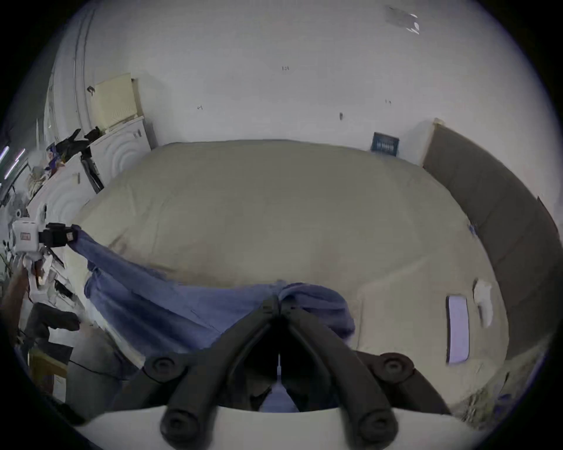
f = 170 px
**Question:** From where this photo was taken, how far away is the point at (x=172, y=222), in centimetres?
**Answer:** 41.7 centimeters

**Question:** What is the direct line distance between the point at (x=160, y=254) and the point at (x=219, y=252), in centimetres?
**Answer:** 16.2 centimeters

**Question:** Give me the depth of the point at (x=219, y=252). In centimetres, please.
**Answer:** 34.8 centimeters

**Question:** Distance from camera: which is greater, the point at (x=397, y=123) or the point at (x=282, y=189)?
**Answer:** The point at (x=397, y=123)

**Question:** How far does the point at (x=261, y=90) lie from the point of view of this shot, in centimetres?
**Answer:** 79.4 centimeters

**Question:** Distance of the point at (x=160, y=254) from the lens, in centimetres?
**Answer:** 33.9 centimeters

